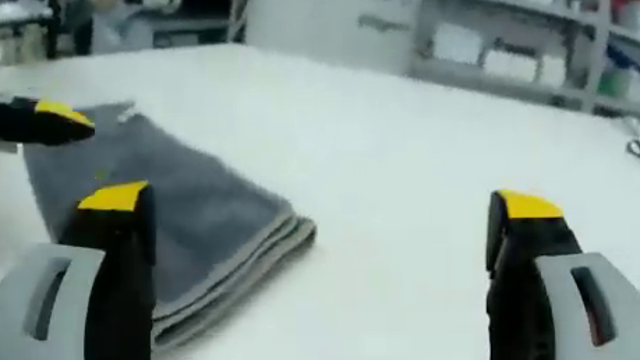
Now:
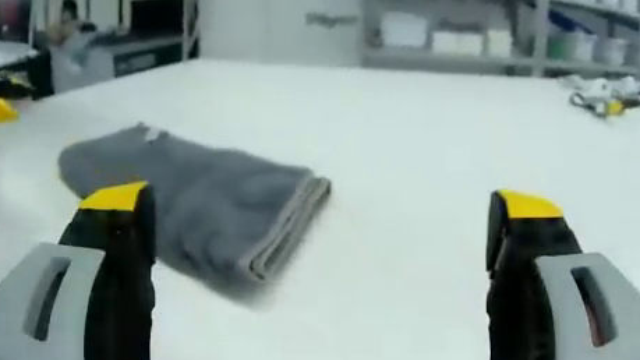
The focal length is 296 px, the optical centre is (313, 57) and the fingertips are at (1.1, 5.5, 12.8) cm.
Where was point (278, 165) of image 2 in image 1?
[253, 188]
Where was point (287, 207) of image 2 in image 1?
[244, 249]
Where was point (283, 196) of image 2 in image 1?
[245, 234]
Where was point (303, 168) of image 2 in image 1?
[282, 200]
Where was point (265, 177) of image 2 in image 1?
[232, 203]
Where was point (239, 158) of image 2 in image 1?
[210, 167]
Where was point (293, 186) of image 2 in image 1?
[261, 224]
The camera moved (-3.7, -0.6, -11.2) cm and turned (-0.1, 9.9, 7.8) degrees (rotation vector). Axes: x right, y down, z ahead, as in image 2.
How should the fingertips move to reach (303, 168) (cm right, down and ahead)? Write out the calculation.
Same point in image 1: (282, 200)
Lens distortion: large, but it mostly cancels out here
With the camera's turn undone = (282, 200) rotated by (0.1, -9.9, -7.8) degrees = (250, 210)
Shift in x = 250 - 303 = -53 px
Pixels from centre = 250 - 313 = -63 px
Depth = (focal length * move right - pixels from centre * move ahead) / shift = (296 * (-3.7) - (-63) * (-11.2)) / (-53) = (-1095.2 - 705.6) / (-53) = -1800.8 / (-53) = 34.0 cm
Right of the camera ≈ -1.3 cm
Down from the camera ≈ 13.4 cm
Offset = (right, down, depth) - fingertips = (-1.3, 13.4, 34.0) - (1.1, 5.5, 12.8) = (-2.4, 7.9, 21.2) cm
Is that point where the fingertips would close? no
